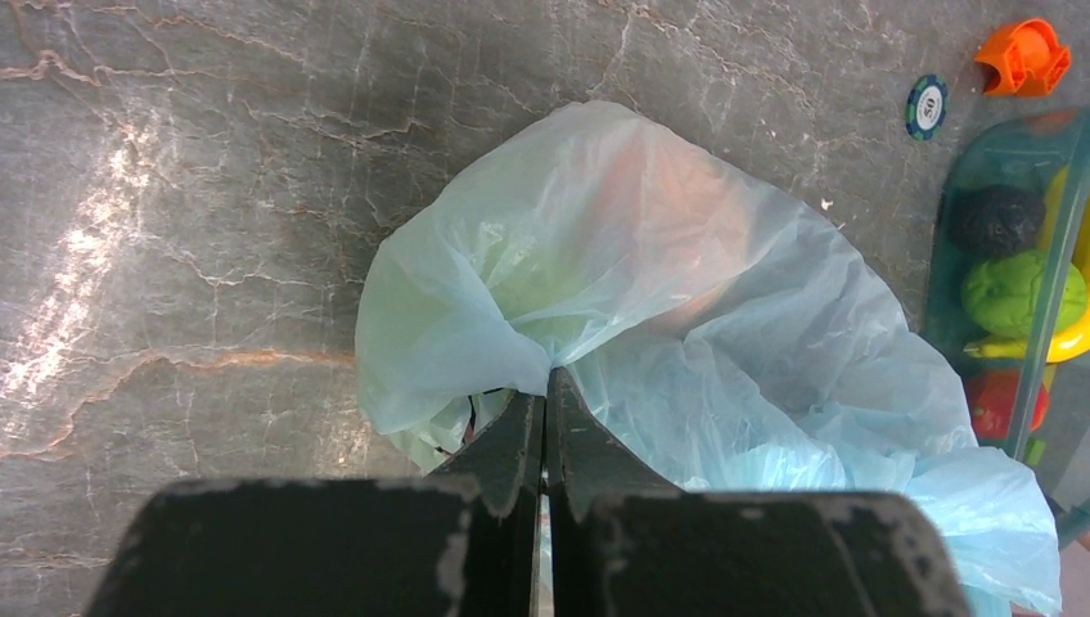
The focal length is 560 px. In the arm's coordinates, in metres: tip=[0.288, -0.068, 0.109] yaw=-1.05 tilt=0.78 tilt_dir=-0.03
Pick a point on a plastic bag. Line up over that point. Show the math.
Plastic bag: pixel (603, 257)
Where the gripper would land: (438, 305)
Gap right in the picture ≈ 0.035 m
Gap up in the picture ≈ 0.027 m
Picture right, in the arm's axes = (cos(yaw), sin(yaw)) = (cos(-1.05), sin(-1.05)) = (0.498, -0.867)
Picture up, in the arm's axes = (-sin(yaw), cos(yaw)) = (0.867, 0.498)
Move = gap right · picture right + gap up · picture up = 0.035 · (0.498, -0.867) + 0.027 · (0.867, 0.498) = (0.041, -0.017) m
New position = tip + move = (0.288, -0.068) + (0.041, -0.017) = (0.329, -0.085) m
Distance to move = √(0.041² + (-0.017)²) = 0.044 m
Lined up before the move (within 0.02 m)? 0.044 ≥ 0.02, so no
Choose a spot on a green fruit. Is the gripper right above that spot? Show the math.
Green fruit: pixel (1000, 288)
Where the gripper would land: (438, 305)
Gap right in the picture ≈ 0.391 m
Gap up in the picture ≈ -0.022 m (measured in the arm's xy plane; from this camera angle, the point appears above the landing spot)
Picture right, in the arm's axes = (cos(yaw), sin(yaw)) = (cos(-1.05), sin(-1.05)) = (0.498, -0.867)
Picture up, in the arm's axes = (-sin(yaw), cos(yaw)) = (0.867, 0.498)
Move = gap right · picture right + gap up · picture up = 0.391 · (0.498, -0.867) + (-0.022) · (0.867, 0.498) = (0.176, -0.350) m
New position = tip + move = (0.288, -0.068) + (0.176, -0.350) = (0.464, -0.418) m
Distance to move = √(0.176² + (-0.350)²) = 0.392 m
Lined up (within 0.02 m)? 0.392 ≥ 0.02, so no
